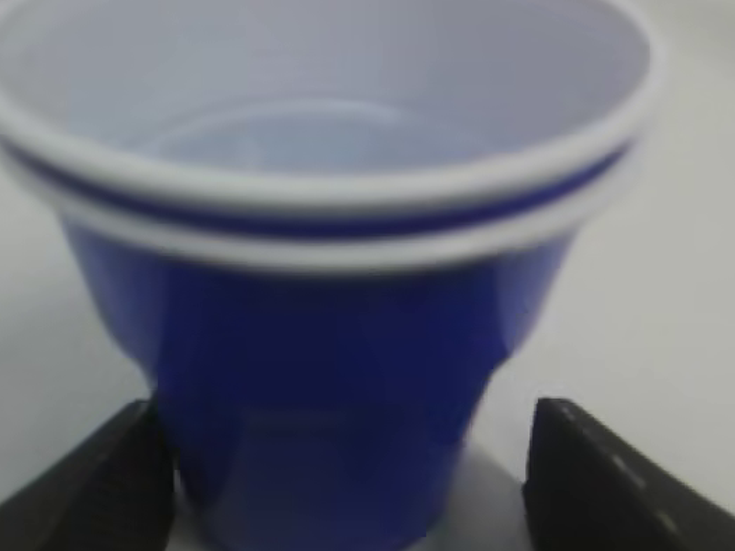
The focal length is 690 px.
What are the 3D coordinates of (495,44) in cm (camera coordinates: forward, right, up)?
(10.4, 1.9, 3.5)

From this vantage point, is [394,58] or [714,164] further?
[714,164]

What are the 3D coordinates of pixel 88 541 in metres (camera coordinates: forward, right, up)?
(0.085, -0.035, -0.033)

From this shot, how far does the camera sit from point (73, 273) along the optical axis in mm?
175

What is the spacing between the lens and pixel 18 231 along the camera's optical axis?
18.7 centimetres

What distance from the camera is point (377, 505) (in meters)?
0.10

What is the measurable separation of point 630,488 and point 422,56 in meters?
0.07

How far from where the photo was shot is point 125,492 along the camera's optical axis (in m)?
0.10

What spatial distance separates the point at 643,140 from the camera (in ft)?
0.76

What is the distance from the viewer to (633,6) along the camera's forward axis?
352 millimetres

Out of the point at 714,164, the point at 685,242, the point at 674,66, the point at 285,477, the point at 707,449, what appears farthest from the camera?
the point at 674,66

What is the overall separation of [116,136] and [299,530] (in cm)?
6.2

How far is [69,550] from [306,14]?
8.3 centimetres

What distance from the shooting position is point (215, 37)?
0.10m

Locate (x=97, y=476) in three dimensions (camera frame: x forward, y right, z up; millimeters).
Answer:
(89, -35, -26)

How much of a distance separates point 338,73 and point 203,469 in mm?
66

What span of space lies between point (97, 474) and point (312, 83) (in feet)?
0.23

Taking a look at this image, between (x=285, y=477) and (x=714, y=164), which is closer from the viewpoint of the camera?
(x=285, y=477)

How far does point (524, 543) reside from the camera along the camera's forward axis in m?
0.13

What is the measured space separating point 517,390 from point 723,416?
42mm

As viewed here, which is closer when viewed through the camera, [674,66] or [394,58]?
[394,58]

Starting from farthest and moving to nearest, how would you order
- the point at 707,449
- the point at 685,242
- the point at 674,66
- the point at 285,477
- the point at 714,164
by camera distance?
the point at 674,66
the point at 714,164
the point at 685,242
the point at 707,449
the point at 285,477

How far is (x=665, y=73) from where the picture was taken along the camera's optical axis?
277mm
